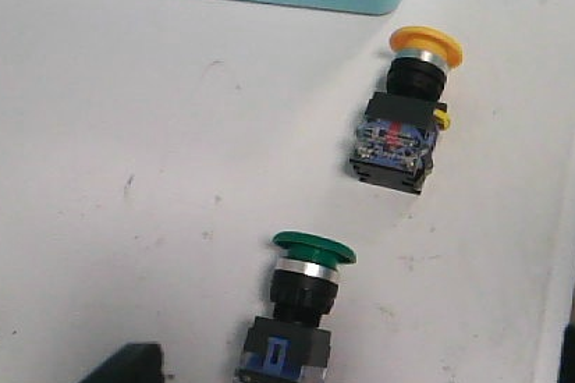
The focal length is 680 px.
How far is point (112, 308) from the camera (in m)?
0.332
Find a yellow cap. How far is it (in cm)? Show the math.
Location: (422, 38)
Edge pixels: (392, 33), (462, 53)
Size in pixels = sqrt((462 - 392)^2 + (53 - 33)^2) = 73 px
Physical size: about 3.5 cm
Depth = focal length * physical size / size in pixels = 680 * 3.5 / 73 = 32.6 cm
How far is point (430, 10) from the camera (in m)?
0.375
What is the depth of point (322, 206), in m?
0.338
